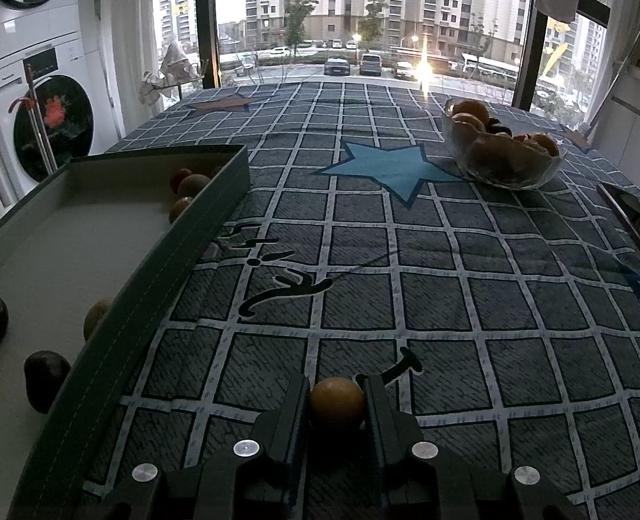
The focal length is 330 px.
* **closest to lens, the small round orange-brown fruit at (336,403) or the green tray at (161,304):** the small round orange-brown fruit
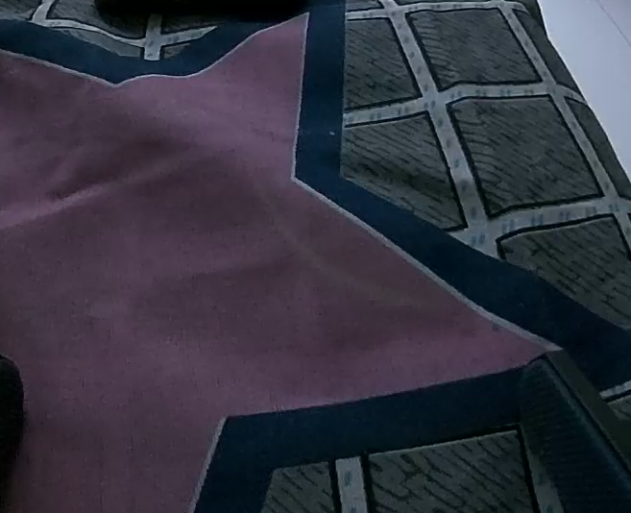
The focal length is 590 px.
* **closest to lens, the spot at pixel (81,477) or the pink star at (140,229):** the spot at pixel (81,477)
